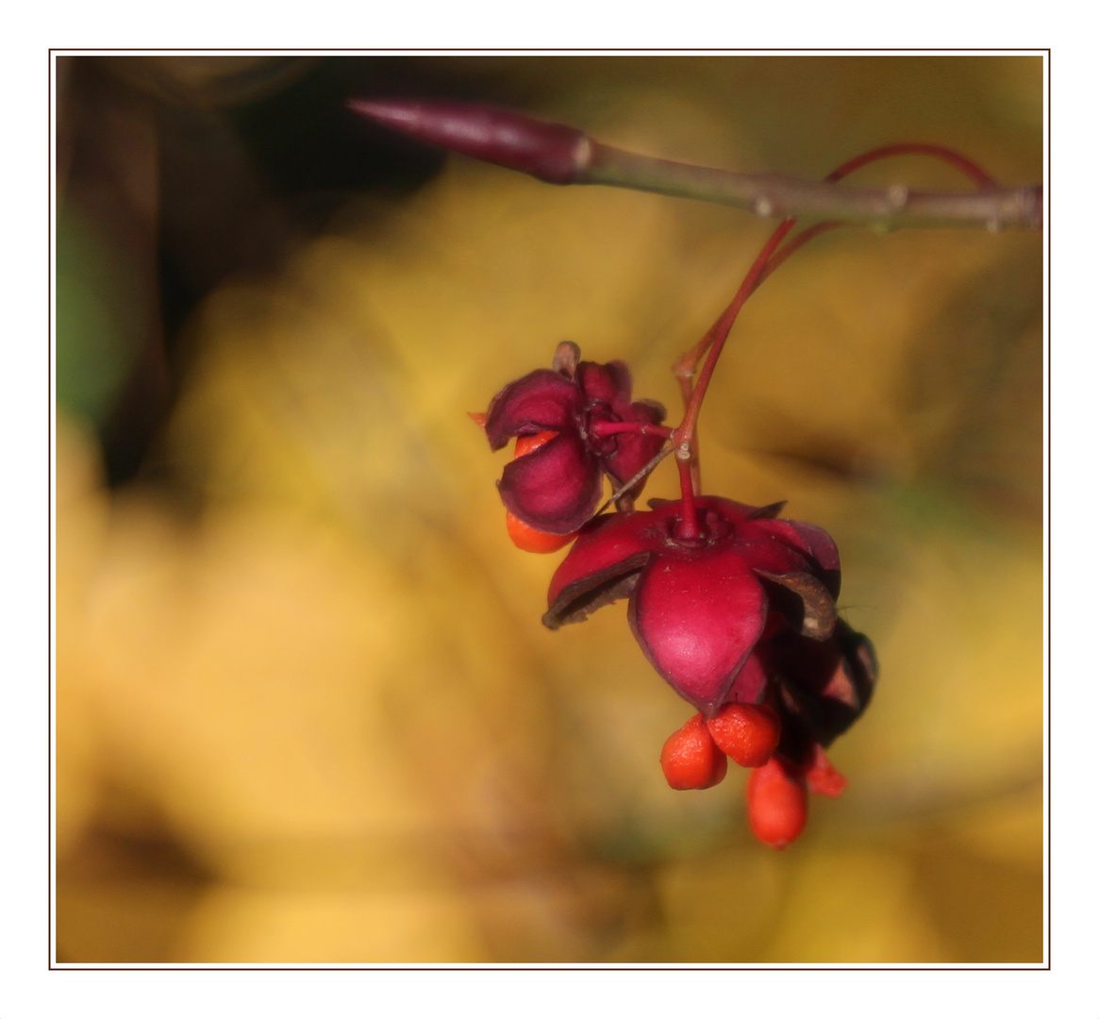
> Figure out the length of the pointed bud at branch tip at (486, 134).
About 1.6 centimetres.
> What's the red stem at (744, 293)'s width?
About 0.1 centimetres.
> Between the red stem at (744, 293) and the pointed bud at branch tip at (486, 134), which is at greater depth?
The red stem.
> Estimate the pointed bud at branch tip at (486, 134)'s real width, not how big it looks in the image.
About 0.3 centimetres.
